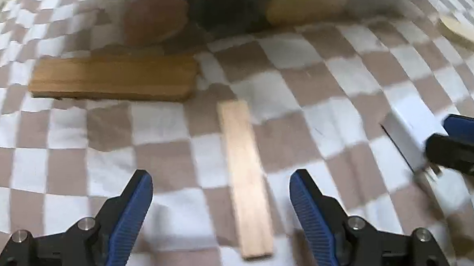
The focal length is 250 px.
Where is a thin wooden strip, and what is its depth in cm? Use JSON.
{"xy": [249, 195], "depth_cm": 12.5}
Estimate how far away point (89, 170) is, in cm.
14.4
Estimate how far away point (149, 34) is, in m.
0.188
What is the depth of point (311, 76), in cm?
16.6
